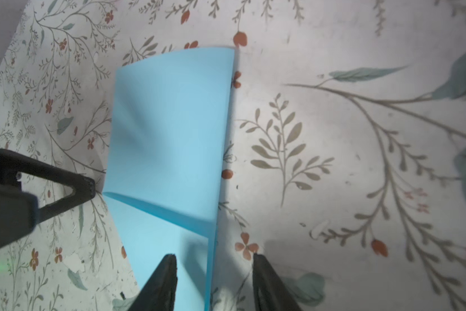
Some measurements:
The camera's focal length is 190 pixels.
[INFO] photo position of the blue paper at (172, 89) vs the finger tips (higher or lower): higher
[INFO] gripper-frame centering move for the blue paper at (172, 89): 29 mm left, then 68 mm up
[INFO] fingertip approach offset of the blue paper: 81 mm
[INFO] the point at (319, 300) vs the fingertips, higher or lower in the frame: lower
